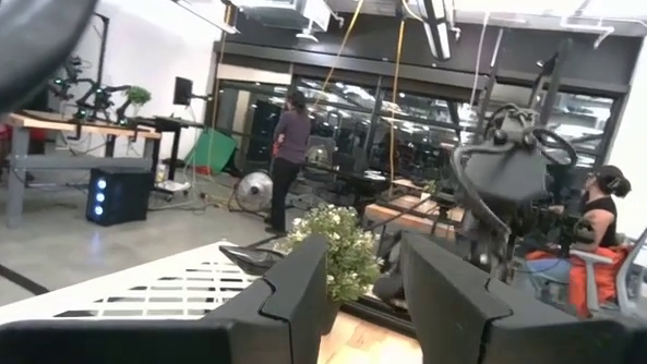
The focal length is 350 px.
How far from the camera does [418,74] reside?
4468 mm

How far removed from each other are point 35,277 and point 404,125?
3.889 metres

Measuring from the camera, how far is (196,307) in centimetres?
35.7

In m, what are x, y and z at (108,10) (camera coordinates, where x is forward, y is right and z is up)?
(3.899, -2.325, 1.861)

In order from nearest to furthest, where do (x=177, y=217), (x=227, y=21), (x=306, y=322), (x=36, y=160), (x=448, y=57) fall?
(x=306, y=322)
(x=36, y=160)
(x=177, y=217)
(x=448, y=57)
(x=227, y=21)

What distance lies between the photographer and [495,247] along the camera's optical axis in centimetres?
35.1

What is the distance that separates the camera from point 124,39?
4.088m

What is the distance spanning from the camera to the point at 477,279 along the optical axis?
72 millimetres

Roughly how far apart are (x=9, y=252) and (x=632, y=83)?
5.547 m

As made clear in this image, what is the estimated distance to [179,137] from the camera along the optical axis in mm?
4501

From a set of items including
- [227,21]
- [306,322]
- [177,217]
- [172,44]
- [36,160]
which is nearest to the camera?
[306,322]

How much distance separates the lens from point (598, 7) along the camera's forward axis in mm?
3399

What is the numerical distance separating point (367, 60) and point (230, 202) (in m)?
2.577

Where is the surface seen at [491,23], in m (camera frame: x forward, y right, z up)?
(4.116, 1.984, 1.873)

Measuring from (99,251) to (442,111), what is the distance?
3848mm

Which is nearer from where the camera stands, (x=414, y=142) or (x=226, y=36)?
(x=414, y=142)

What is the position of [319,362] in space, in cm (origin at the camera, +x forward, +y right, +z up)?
(53.6, -0.6, -27.8)

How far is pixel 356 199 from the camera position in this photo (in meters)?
4.001

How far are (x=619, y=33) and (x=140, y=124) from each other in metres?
5.027

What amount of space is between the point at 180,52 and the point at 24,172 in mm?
2642

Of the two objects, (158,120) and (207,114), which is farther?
(207,114)

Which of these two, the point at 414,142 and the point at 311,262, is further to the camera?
the point at 414,142

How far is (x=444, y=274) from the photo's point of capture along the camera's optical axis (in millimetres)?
75
